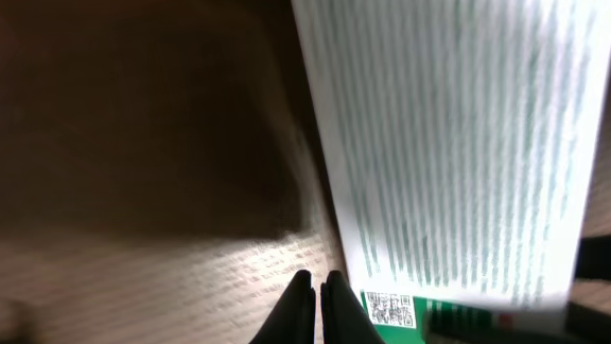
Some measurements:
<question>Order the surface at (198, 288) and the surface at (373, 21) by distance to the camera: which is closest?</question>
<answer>the surface at (373, 21)</answer>
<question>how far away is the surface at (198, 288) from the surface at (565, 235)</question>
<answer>about 10.1cm</answer>
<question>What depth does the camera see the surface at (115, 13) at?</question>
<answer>about 7.8cm</answer>
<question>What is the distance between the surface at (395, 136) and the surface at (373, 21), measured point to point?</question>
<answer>about 2.6cm</answer>
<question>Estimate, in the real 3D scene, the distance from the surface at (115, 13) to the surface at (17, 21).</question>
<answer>about 1.9cm</answer>
